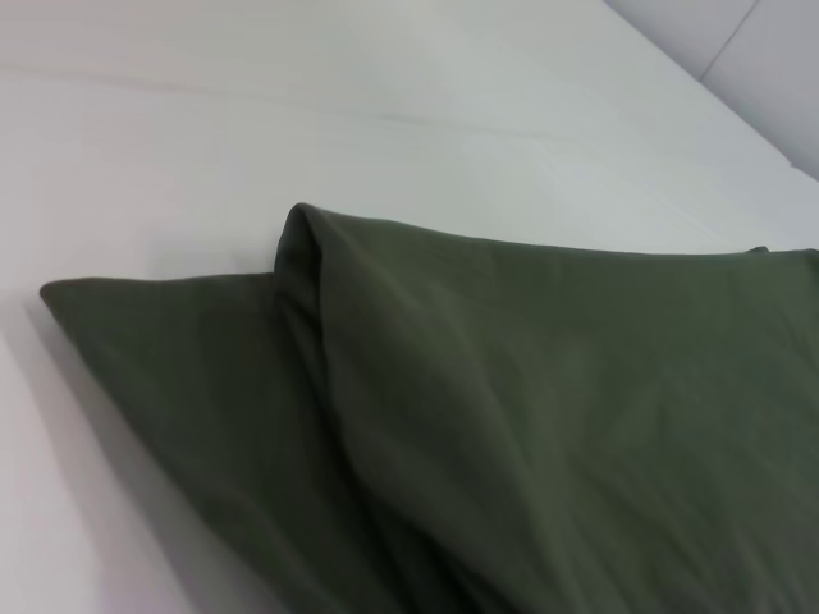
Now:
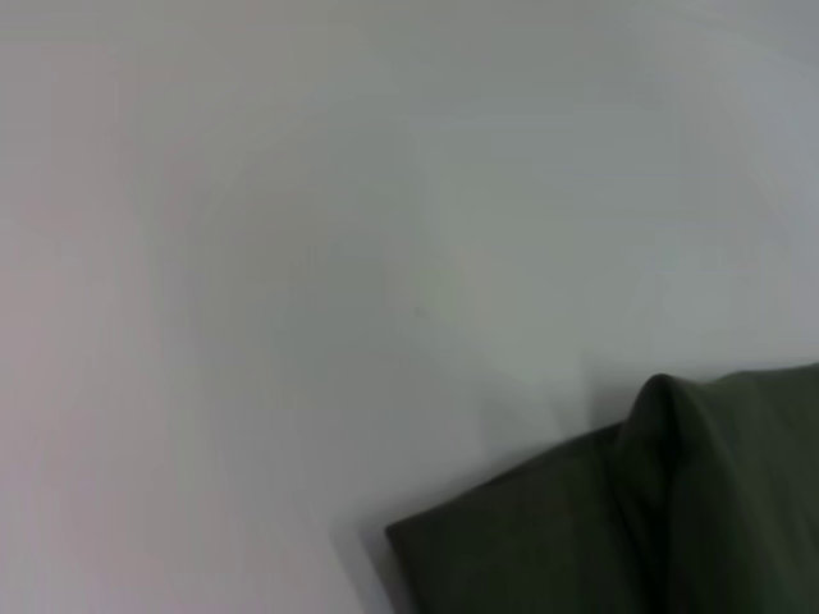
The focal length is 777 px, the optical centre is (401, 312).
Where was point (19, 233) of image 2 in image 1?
out of view
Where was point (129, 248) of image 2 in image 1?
out of view
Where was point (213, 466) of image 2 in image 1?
out of view
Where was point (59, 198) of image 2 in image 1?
out of view
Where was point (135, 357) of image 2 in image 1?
out of view
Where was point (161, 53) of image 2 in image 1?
out of view
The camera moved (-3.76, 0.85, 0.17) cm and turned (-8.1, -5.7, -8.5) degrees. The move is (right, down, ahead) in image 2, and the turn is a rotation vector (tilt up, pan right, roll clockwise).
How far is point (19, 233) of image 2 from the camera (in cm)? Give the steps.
Match in image 1: out of view, so can't triangulate
Depth ≈ 20.7 cm
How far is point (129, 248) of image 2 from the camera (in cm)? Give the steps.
Match in image 1: out of view, so can't triangulate
Depth ≈ 22.0 cm
